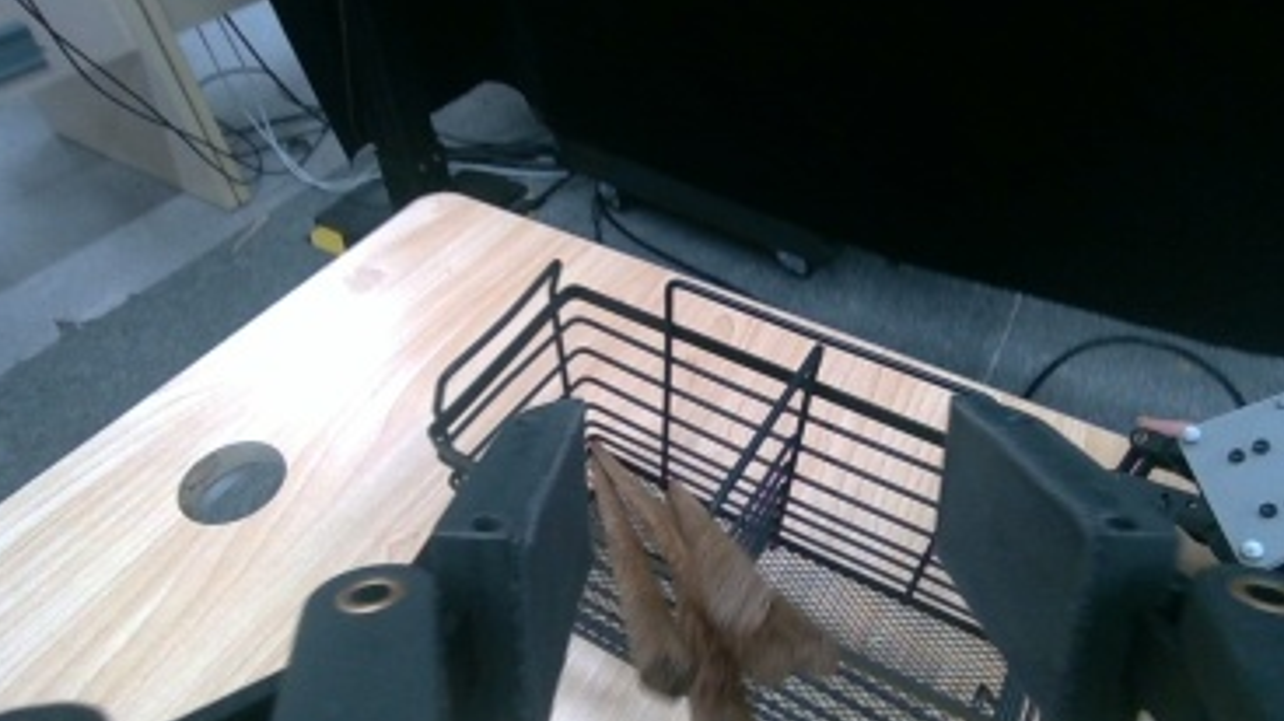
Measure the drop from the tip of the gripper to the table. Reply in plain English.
The tips are 219 mm up.

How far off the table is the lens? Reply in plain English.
The camera is at 310 mm.

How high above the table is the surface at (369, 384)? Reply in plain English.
It's 0 mm up.

